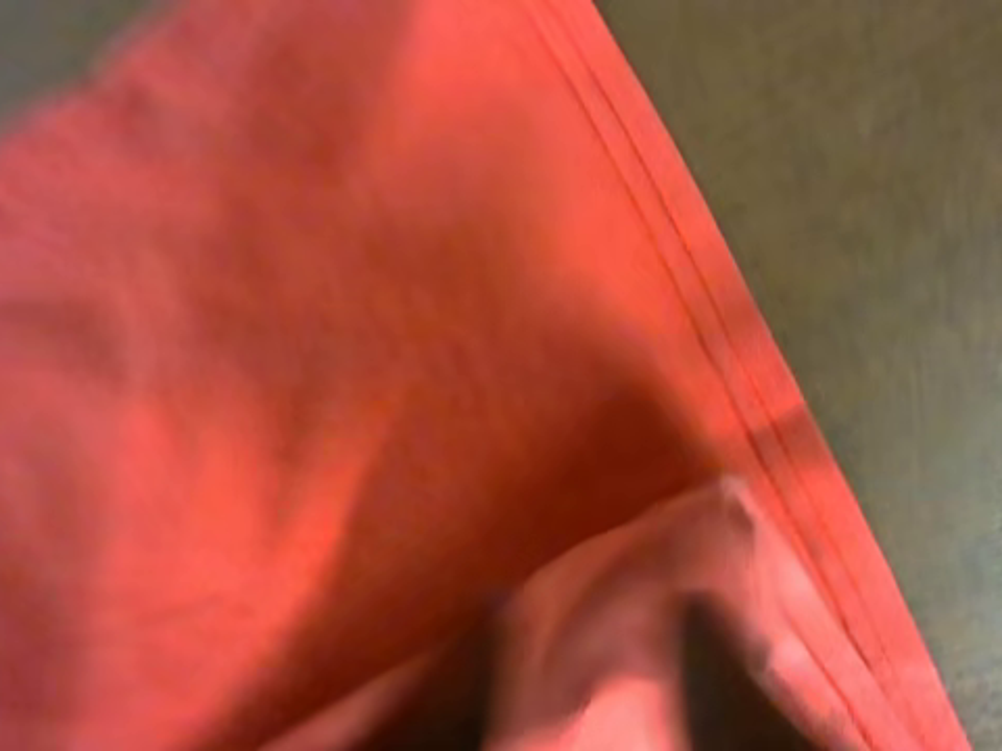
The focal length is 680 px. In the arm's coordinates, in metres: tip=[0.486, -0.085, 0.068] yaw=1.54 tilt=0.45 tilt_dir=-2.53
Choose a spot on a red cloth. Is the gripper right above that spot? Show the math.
Red cloth: at (347, 341)
Spot straight below the gripper: (668, 497)
Gap right in the image ≈ -0.088 m
Gap up in the image ≈ 0.036 m
Image right, in the arm's axes = (cos(yaw), sin(yaw)) = (cos(1.54), sin(1.54)) = (0.031, 1.000)
Image up, in the arm's axes = (-sin(yaw), cos(yaw)) = (-1.000, 0.031)
Move = gap right · image right + gap up · image up = -0.088 · (0.031, 1.000) + 0.036 · (-1.000, 0.031) = (-0.039, -0.087) m
Target = tip + move = (0.486, -0.085) + (-0.039, -0.087) = (0.447, -0.172) m
Length of the move = √((-0.039)² + (-0.087)²) = 0.095 m
Lined up (within 0.02 m)? 0.095 ≥ 0.02, so no
